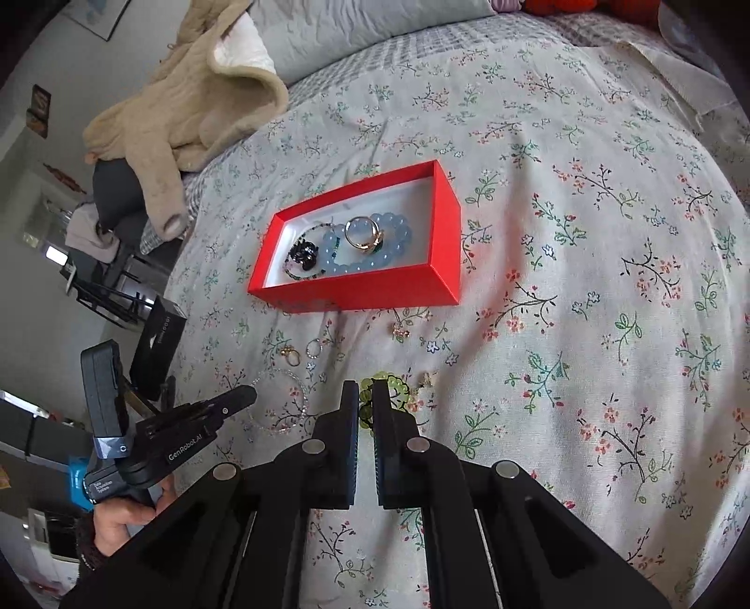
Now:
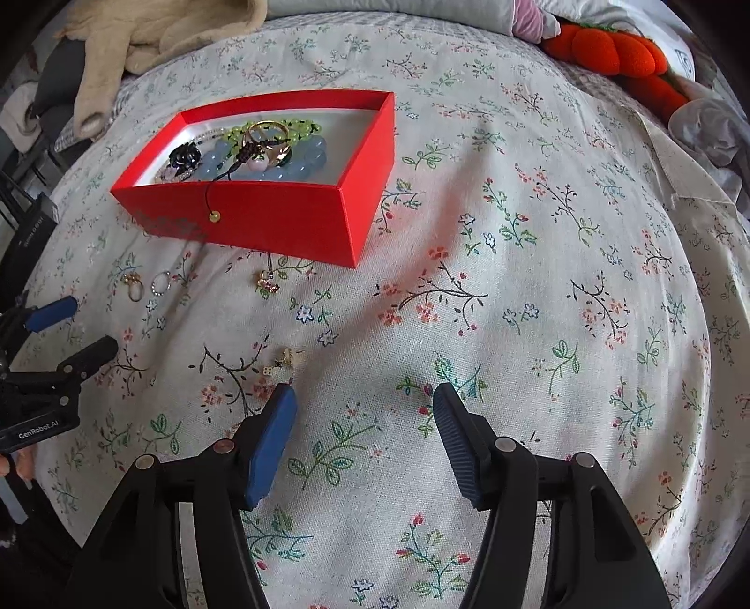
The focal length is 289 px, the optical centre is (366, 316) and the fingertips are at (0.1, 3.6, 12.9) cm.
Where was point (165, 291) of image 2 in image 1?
[320, 353]
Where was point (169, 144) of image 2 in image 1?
[279, 241]
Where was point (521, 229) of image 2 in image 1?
[572, 229]
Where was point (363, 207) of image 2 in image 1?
[451, 260]
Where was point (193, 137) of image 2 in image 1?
[300, 234]
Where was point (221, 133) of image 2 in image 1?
[319, 224]
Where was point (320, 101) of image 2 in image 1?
[386, 182]
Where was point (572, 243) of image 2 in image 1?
[617, 222]
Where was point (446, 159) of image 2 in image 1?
[498, 187]
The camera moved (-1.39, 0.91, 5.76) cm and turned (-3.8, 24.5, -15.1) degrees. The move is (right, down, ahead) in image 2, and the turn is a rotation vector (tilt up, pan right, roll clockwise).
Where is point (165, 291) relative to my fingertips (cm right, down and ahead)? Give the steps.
Same point in image 1: (320, 353)
Lens distortion: too large to triangulate
Depth by eye ≈ 16.2 cm
Right of the camera ≈ -13.8 cm
Down from the camera ≈ -1.7 cm
Offset = (right, down, depth) − fingertips = (-13.8, -1.7, 16.2) − (0.1, 3.6, 12.9) = (-13.9, -5.3, 3.3) cm
Would the fingertips close on that exact spot? no
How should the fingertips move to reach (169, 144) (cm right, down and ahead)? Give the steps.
Same point in image 1: (279, 241)
Lens distortion: too large to triangulate
Depth by eye ≈ 16.0 cm
Right of the camera ≈ -15.9 cm
Down from the camera ≈ -13.9 cm
Offset = (right, down, depth) − fingertips = (-15.9, -13.9, 16.0) − (0.1, 3.6, 12.9) = (-16.0, -17.5, 3.1) cm
Would the fingertips close on that exact spot? no
